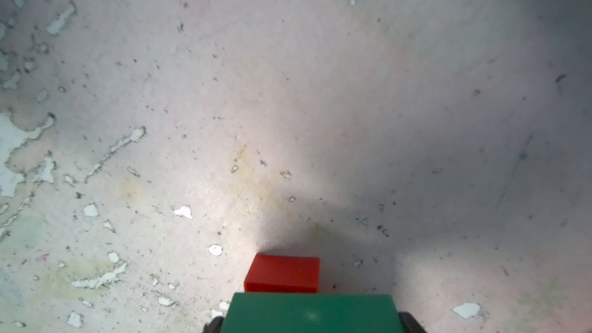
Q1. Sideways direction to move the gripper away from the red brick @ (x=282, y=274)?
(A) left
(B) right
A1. B

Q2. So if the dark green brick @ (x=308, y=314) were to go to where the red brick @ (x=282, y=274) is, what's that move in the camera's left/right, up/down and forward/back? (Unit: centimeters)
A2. 1.1 centimetres left, 0.4 centimetres up, 2.6 centimetres forward.

